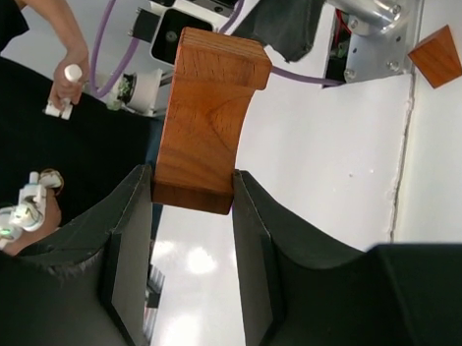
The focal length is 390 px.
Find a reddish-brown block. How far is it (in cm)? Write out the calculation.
Pixel: (434, 55)
Endpoints: (427, 37), (449, 81)
Size in the image = sqrt((449 - 427)^2 + (81 - 37)^2) = 49 px
Actual size: about 4.5 cm
Distance = focal length * actual size / size in the image = 390 * 4.5 / 49 = 35.8 cm
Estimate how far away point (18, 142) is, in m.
1.13
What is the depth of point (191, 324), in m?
0.66
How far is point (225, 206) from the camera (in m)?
0.15
